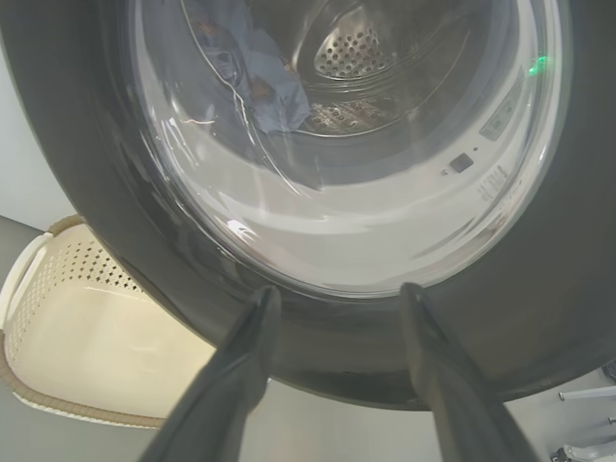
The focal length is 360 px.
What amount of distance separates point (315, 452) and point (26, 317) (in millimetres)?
459

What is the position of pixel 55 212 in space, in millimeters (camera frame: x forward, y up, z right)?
(481, 23, -316)

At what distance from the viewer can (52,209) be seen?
0.477 meters

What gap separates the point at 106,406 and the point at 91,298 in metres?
0.147

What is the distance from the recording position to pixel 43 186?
44.3cm

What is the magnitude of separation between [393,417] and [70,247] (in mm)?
656

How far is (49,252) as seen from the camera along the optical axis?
0.429 meters

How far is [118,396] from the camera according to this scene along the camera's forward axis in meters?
0.487

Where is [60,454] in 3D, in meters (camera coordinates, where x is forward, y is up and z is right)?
(0.421, -0.252, -0.278)

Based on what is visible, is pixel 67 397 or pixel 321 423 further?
pixel 321 423

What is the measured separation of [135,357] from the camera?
524 mm

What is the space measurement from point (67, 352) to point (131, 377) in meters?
0.085

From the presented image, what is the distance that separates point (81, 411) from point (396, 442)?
590mm

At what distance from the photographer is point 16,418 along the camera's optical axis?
41.8 centimetres

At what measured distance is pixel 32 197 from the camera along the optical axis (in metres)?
0.458

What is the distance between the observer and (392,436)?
2.333ft

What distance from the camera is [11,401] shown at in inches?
16.71

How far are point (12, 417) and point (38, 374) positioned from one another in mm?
50

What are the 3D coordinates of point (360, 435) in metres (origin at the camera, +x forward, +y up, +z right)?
(0.667, -0.386, 0.099)
